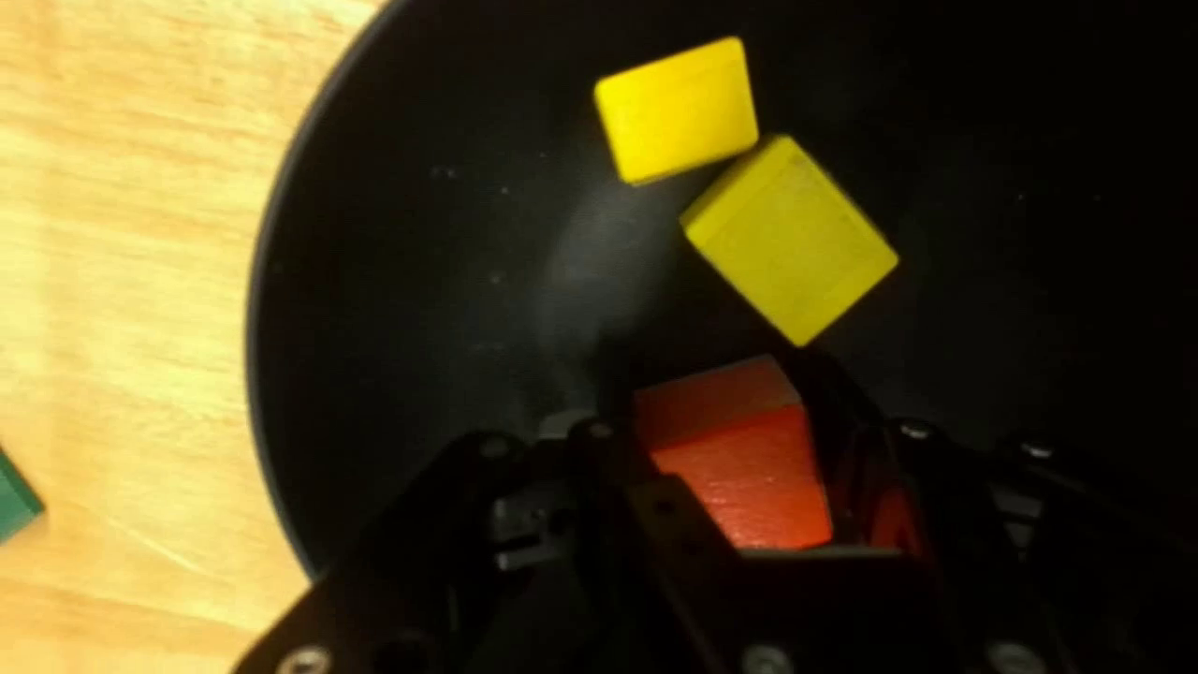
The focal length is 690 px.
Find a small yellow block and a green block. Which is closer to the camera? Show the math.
Small yellow block: at (780, 230), depth ≈ 13.7 cm
Green block: at (22, 508), depth ≈ 19.5 cm
Compare the depths: 13.7 < 19.5
Answer: small yellow block
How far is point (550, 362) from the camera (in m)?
0.17
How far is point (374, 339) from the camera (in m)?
0.13
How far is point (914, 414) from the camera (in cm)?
16.8
